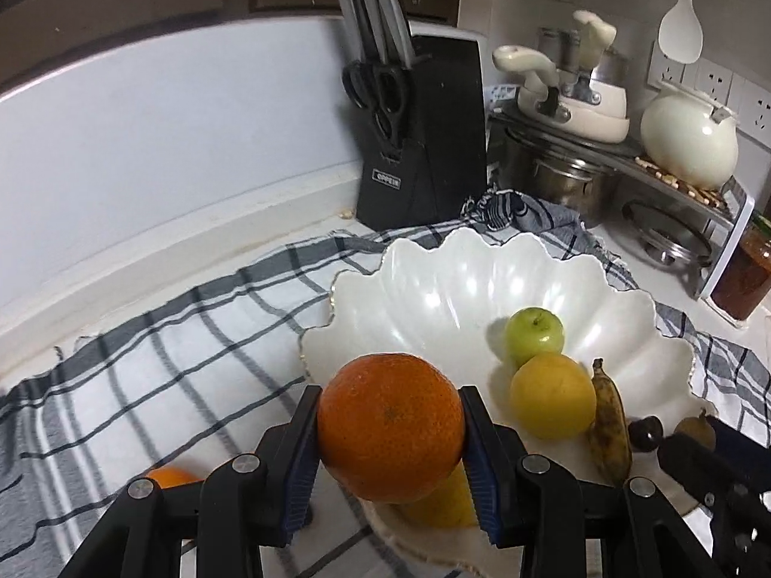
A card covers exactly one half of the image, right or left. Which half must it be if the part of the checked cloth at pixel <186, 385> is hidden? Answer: Left
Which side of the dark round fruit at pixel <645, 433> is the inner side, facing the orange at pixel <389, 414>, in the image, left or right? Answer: Left
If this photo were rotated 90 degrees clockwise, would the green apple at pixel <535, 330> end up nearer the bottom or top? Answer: Bottom
